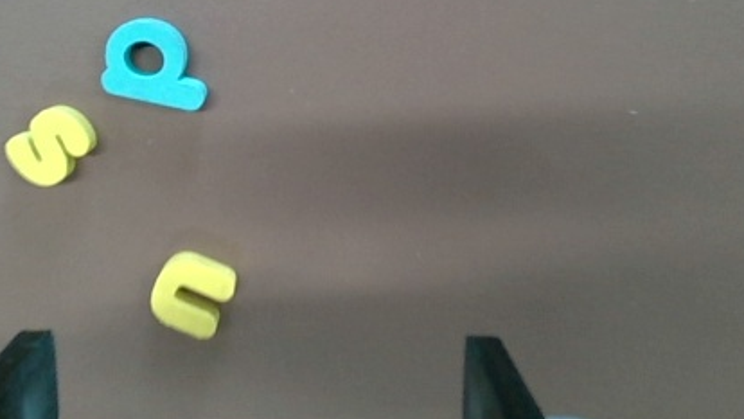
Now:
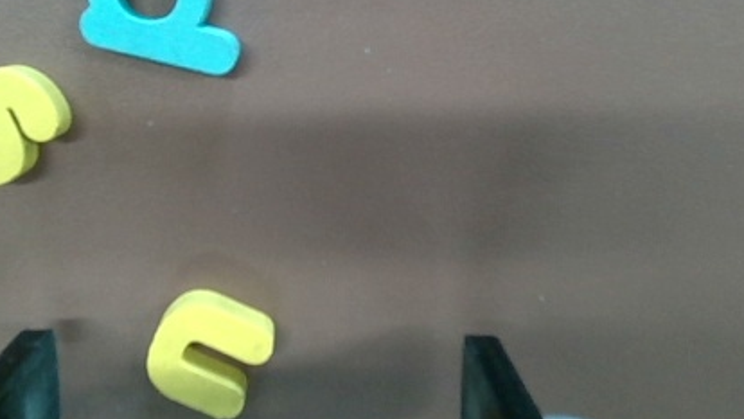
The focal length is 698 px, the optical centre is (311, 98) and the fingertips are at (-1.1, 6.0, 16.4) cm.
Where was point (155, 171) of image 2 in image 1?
[153, 173]
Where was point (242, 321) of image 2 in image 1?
[214, 272]
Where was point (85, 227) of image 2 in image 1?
[107, 211]
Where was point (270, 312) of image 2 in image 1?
[233, 265]
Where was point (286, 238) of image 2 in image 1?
[242, 216]
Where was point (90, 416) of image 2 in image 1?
[114, 338]
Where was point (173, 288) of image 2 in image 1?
[167, 251]
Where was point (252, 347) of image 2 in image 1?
[221, 289]
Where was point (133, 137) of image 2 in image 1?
[138, 151]
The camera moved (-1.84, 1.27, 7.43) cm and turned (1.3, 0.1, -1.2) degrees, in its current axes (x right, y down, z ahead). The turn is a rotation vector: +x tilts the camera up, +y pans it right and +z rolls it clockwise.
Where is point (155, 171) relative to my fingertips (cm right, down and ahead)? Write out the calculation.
Match in image 1: (153, 173)
Lens distortion: small
With the camera's turn undone = (153, 173) rotated by (-1.3, -0.1, 1.2) degrees = (150, 186)
Shift in y = 186 - 171 = 15 px
Pixels from centre = 186 - 98 = 88 px
Depth = (focal length · move down - pixels from centre · move ahead) / shift = (698 · 1.27 - 88 · 7.43) / 15 = (886.46 - 653.84) / 15 = 232.62 / 15 = 15.5 cm
Right of the camera = (x - centre x) · depth / focal length = (155 - 311) · 15.5 / 698 = -3.5 cm
Down from the camera = (y - centre y) · depth / focal length = (171 - 98) · 15.5 / 698 = 1.6 cm
From the fingertips = (right, down, depth) - fingertips = (-3.5, 1.6, 15.5) - (-1.1, 6.0, 16.4) = (-2.4, -4.4, -0.9) cm
Is that point where the fingertips would close? no
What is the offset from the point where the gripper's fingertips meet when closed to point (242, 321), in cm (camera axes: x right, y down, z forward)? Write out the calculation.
Match in image 1: (214, 272)
Lens distortion: small
With the camera's turn undone = (214, 272) rotated by (-1.3, -0.1, 1.2) degrees = (208, 287)
Shift in x = 208 - 242 = -34 px
Pixels from centre = 208 - 311 = -103 px
Depth = (focal length · move right - pixels from centre · move ahead) / shift = (698 · (-1.84) - (-103) · 7.43) / (-34) = (-1284.32 - (-765.29)) / (-34) = -519.03 / (-34) = 15.3 cm
Right of the camera = (x - centre x) · depth / focal length = (242 - 311) · 15.3 / 698 = -1.5 cm
Down from the camera = (y - centre y) · depth / focal length = (321 - 98) · 15.3 / 698 = 4.9 cm
From the fingertips = (right, down, depth) - fingertips = (-1.5, 4.9, 15.3) - (-1.1, 6.0, 16.4) = (-0.4, -1.1, -1.1) cm
Is that point where the fingertips would close? maybe
